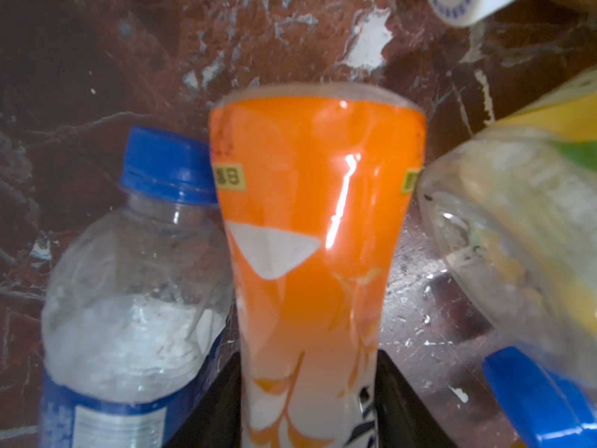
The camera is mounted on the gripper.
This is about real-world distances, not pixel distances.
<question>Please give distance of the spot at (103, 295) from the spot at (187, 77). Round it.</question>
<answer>8 cm.</answer>
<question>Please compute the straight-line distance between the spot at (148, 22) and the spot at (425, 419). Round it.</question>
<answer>15 cm.</answer>
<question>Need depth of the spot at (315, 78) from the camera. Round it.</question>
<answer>10 cm.</answer>
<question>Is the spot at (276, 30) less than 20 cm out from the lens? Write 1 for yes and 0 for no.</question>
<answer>1</answer>
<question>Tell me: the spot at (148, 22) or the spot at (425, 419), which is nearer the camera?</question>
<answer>The spot at (425, 419).</answer>
